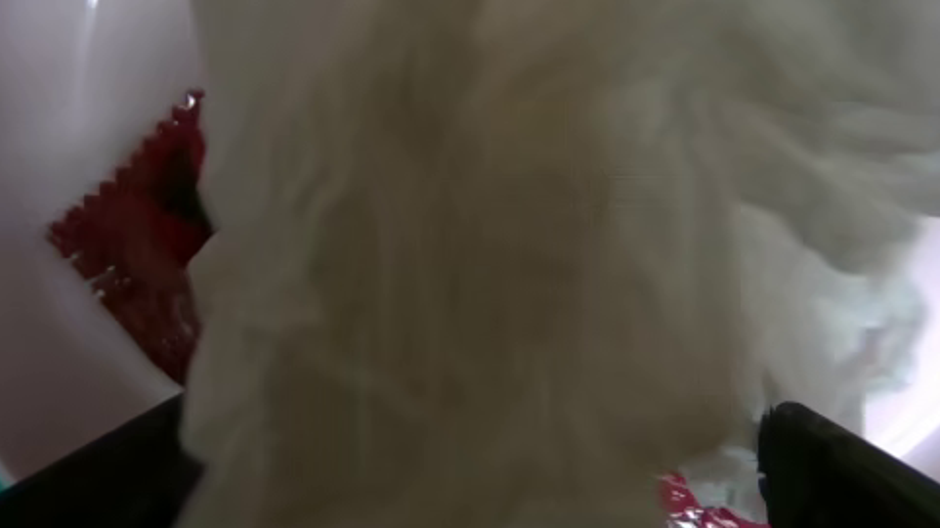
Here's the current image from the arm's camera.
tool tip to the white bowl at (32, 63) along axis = 1.3cm
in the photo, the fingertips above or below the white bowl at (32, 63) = Below
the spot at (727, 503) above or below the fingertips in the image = Below
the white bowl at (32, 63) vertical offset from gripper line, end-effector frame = Up by 5.2cm
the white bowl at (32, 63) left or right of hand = Left
